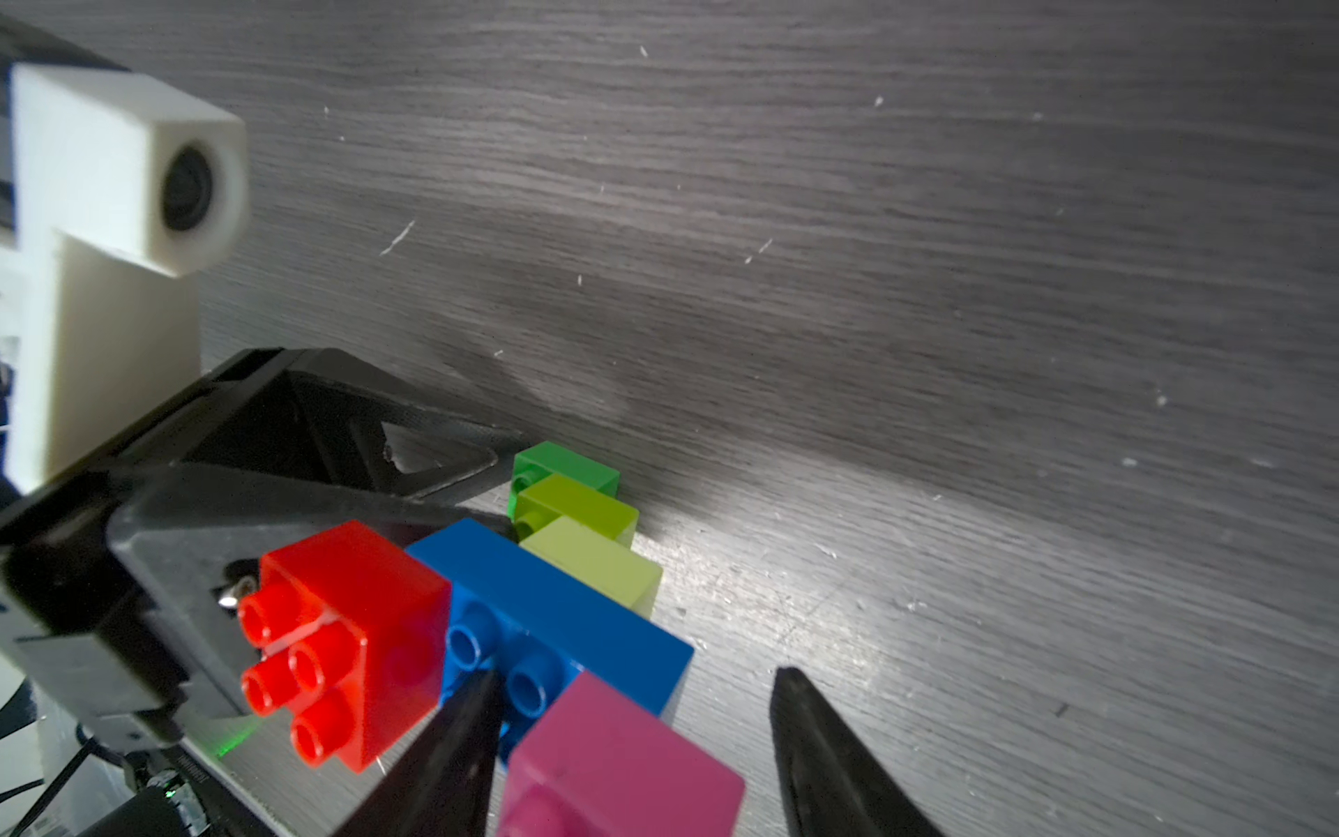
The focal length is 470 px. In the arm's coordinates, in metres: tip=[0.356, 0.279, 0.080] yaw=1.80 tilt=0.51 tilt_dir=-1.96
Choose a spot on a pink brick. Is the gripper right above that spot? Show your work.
Pink brick: at (607, 774)
Where the gripper would land: (653, 689)
Offset right in the image ≈ 0.003 m
Offset up in the image ≈ 0.005 m (measured in the arm's xy plane; from this camera angle, the point appears below the landing spot)
Image right, in the arm's axes = (cos(yaw), sin(yaw)) = (cos(1.80), sin(1.80)) = (-0.227, 0.974)
Image up, in the arm's axes = (-sin(yaw), cos(yaw)) = (-0.974, -0.227)
Move = offset right × image right + offset up × image up = 0.003 × (-0.227, 0.974) + 0.005 × (-0.974, -0.227) = (-0.006, 0.002) m
Goal = tip + move = (0.356, 0.279) + (-0.006, 0.002) = (0.350, 0.281) m
Length of the move = √((-0.006)² + 0.002²) = 0.006 m
Lined up (within 0.02 m)? 0.006 < 0.02, so yes
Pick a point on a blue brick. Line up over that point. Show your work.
Blue brick: at (541, 629)
Where the gripper would land: (653, 689)
Offset right in the image ≈ -0.018 m
Offset up in the image ≈ 0.014 m
Image right, in the arm's axes = (cos(yaw), sin(yaw)) = (cos(1.80), sin(1.80)) = (-0.227, 0.974)
Image up, in the arm's axes = (-sin(yaw), cos(yaw)) = (-0.974, -0.227)
Move = offset right × image right + offset up × image up = -0.018 × (-0.227, 0.974) + 0.014 × (-0.974, -0.227) = (-0.010, -0.021) m
Goal = tip + move = (0.356, 0.279) + (-0.010, -0.021) = (0.346, 0.258) m
Length of the move = √((-0.010)² + (-0.021)²) = 0.023 m
Lined up to begin with (within 0.02 m)? 0.023 ≥ 0.02, so no
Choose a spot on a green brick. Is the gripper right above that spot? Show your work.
Green brick: at (555, 498)
Where the gripper would land: (653, 689)
Offset right in the image ≈ -0.046 m
Offset up in the image ≈ 0.021 m
Image right, in the arm's axes = (cos(yaw), sin(yaw)) = (cos(1.80), sin(1.80)) = (-0.227, 0.974)
Image up, in the arm's axes = (-sin(yaw), cos(yaw)) = (-0.974, -0.227)
Move = offset right × image right + offset up × image up = -0.046 × (-0.227, 0.974) + 0.021 × (-0.974, -0.227) = (-0.010, -0.050) m
Goal = tip + move = (0.356, 0.279) + (-0.010, -0.050) = (0.346, 0.229) m
Length of the move = √((-0.010)² + (-0.050)²) = 0.051 m
Lined up (within 0.02 m)? 0.051 ≥ 0.02, so no
